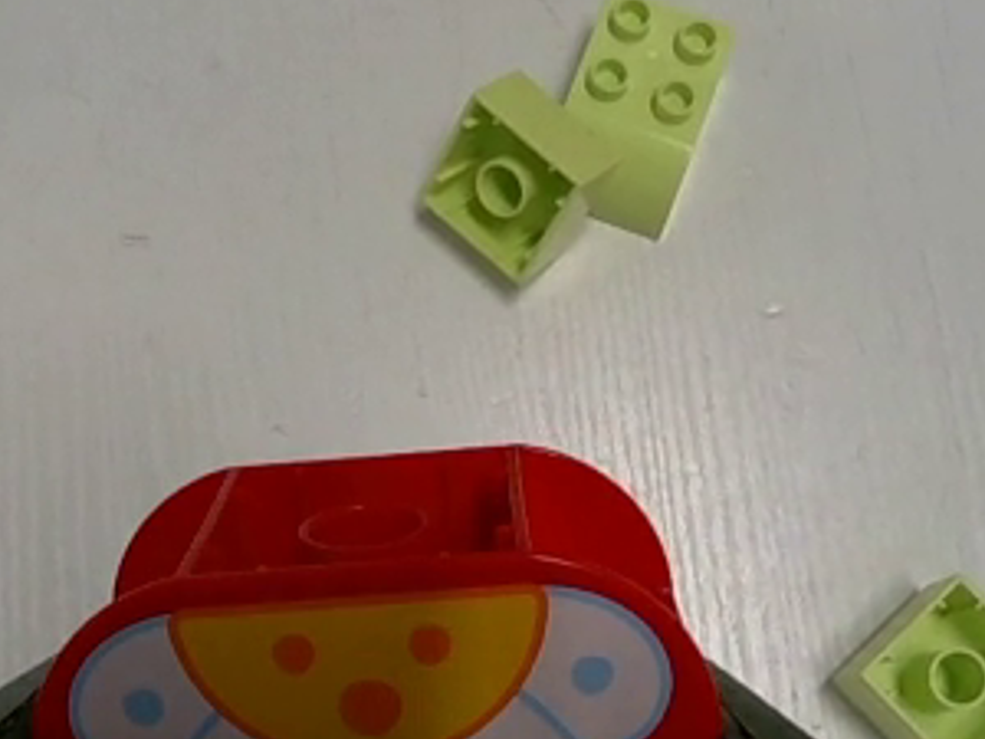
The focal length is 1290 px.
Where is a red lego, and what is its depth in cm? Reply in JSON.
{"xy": [398, 688], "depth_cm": 11.3}
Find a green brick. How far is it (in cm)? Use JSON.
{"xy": [648, 80], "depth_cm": 29.5}
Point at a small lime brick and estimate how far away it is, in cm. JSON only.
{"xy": [947, 681], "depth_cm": 27.7}
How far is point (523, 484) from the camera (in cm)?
13.1
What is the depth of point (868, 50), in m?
0.318
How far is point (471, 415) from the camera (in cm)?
30.1
